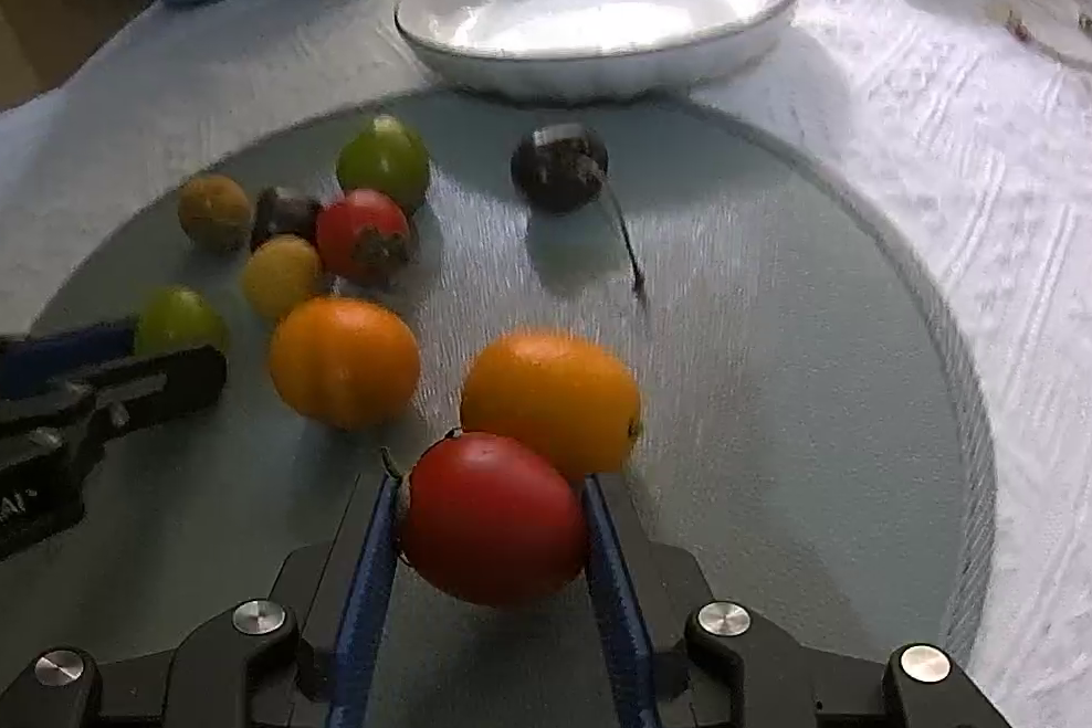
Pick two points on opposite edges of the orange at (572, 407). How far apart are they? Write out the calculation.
True size ≈ 3.7 cm
Edges: (473, 360), (638, 438)
Size in the image = √((638 − 473)² + (438 − 360)²) = 183 px
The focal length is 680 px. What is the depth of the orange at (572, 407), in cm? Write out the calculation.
Distance from the camera = focal length × true size / size in the image = 680 × 3.7 / 183 = 13.7 cm
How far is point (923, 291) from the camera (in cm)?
15.5
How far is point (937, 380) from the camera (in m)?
0.137
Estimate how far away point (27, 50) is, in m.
0.381
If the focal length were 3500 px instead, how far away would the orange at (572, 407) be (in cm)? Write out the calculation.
Distance from the camera = focal length × true size / size in the image = 3500 × 3.7 / 183 = 70.8 cm
